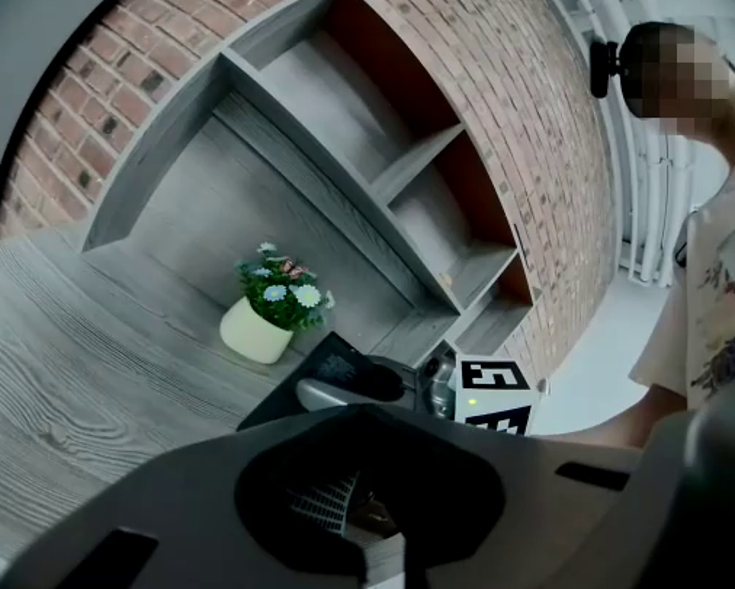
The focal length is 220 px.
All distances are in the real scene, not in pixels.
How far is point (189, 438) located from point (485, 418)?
268 millimetres

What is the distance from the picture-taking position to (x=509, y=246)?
47.5cm

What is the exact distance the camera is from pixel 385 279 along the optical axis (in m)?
0.51

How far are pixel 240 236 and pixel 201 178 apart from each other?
127 mm

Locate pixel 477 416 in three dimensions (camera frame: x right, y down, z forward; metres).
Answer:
(0.073, 0.080, 0.125)

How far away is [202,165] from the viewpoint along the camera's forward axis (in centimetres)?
29.0

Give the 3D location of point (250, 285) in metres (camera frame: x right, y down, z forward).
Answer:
(-0.194, -0.015, 0.337)

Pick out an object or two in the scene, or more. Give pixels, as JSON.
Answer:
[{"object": "brick wall", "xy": [520, 92]}]

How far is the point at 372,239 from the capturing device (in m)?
0.44

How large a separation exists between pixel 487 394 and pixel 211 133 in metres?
0.51

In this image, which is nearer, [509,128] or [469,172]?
[469,172]

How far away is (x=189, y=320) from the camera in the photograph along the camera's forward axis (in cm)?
28.6

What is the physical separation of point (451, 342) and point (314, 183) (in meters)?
0.45

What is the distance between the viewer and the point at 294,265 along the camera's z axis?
1.154ft

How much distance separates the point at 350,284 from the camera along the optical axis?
1.592 feet

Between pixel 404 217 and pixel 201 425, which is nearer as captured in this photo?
pixel 201 425

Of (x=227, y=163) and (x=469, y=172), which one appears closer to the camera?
(x=227, y=163)

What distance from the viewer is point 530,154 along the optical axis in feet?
1.81
